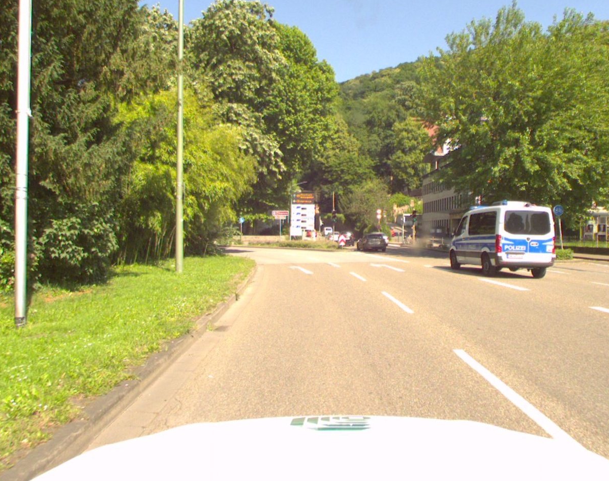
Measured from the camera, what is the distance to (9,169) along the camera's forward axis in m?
9.11

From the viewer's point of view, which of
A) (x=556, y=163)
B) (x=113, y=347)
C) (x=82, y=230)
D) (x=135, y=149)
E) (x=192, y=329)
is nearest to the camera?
(x=113, y=347)

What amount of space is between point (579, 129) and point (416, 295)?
73.1ft

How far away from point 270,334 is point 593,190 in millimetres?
25486

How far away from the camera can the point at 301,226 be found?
1832 inches

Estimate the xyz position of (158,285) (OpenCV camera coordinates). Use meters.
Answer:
(-3.33, 1.01, 11.50)

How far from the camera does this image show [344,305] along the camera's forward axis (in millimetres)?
9979

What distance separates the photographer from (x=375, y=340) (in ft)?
22.1

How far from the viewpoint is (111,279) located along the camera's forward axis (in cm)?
1269

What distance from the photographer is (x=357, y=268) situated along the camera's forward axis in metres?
20.1

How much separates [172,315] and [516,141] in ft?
83.1

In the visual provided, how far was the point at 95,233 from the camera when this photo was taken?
34.5ft

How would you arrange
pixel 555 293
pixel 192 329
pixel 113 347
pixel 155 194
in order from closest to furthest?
pixel 113 347
pixel 192 329
pixel 555 293
pixel 155 194

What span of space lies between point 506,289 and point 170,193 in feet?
39.2

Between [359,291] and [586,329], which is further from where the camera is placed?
[359,291]

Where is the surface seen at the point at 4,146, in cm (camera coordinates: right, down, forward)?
(-539, -169, 908)

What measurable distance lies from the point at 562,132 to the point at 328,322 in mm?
22493

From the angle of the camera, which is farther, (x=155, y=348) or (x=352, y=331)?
(x=352, y=331)

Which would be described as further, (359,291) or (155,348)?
(359,291)

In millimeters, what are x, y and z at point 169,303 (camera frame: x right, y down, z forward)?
(-2412, 1115, 8951)

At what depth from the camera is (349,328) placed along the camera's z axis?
25.5ft

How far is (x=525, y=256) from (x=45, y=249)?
42.3 ft

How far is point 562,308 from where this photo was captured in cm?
907
